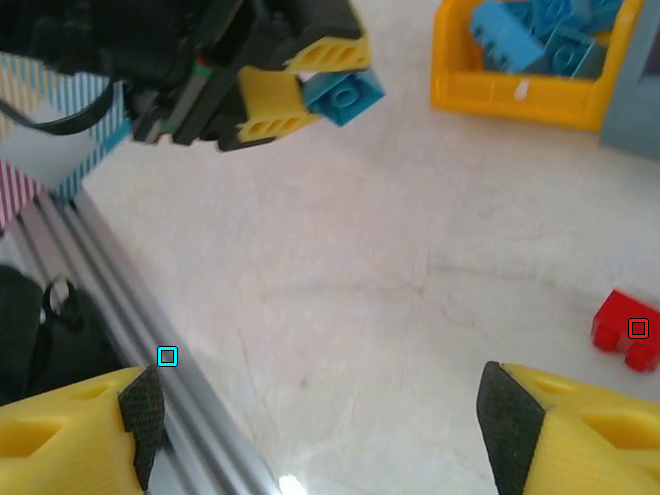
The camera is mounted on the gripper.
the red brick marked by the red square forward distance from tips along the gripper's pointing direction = 4 inches
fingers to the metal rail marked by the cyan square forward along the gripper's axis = 8 inches
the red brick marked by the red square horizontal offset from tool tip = Right 6 inches
